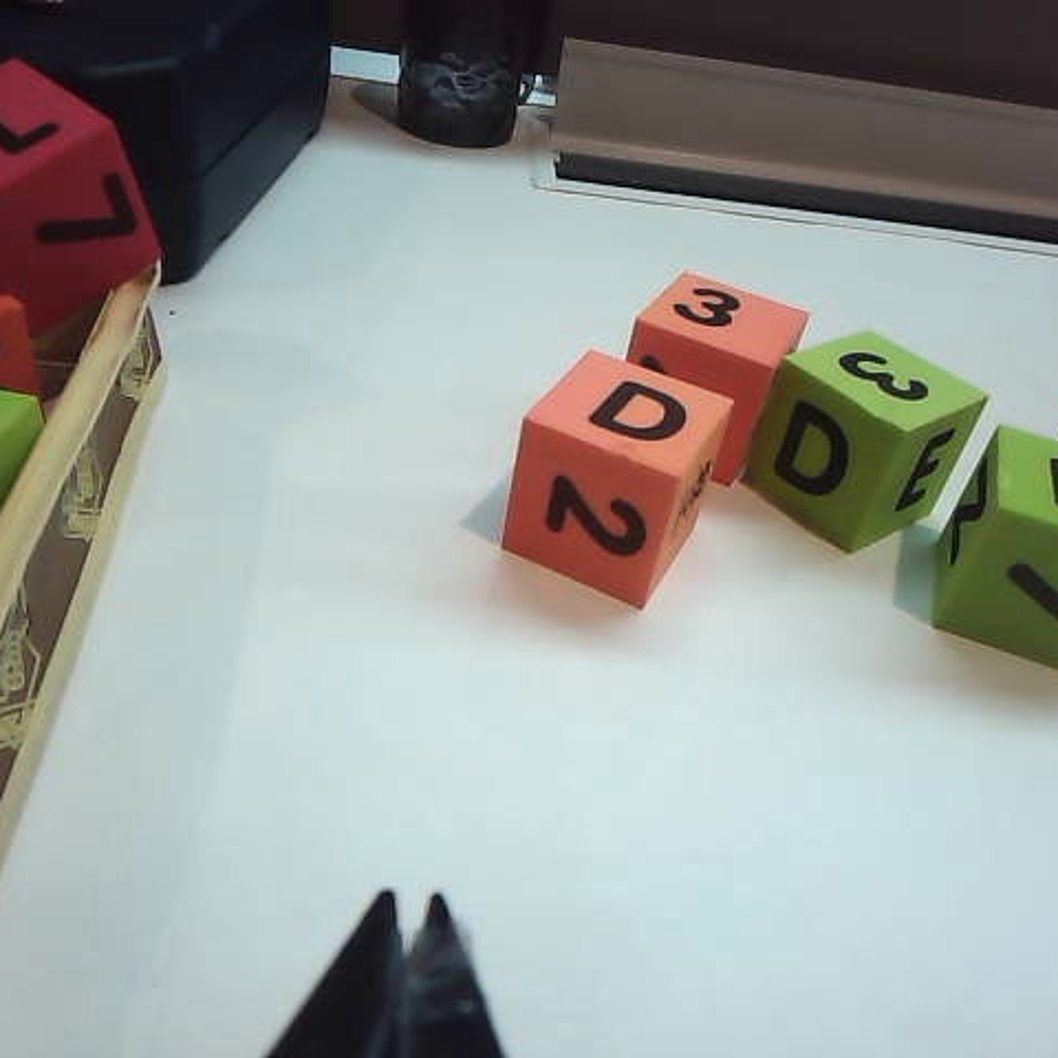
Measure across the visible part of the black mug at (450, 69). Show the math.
Real size ≈ 7.5 cm
Endpoints: (402, 66), (525, 75)
Size in the image = √((525 - 402)² + (75 - 66)²) = 123 px
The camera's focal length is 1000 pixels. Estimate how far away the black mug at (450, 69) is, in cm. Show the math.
Depth = focal length · real size / size in the image = 1000 · 7.5 / 123 = 61.0 cm
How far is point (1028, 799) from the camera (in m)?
0.269
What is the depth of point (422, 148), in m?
0.598
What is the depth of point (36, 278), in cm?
30.1
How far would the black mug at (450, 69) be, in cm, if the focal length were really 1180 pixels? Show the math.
Depth = focal length · real size / size in the image = 1180 · 7.5 / 123 = 72.0 cm
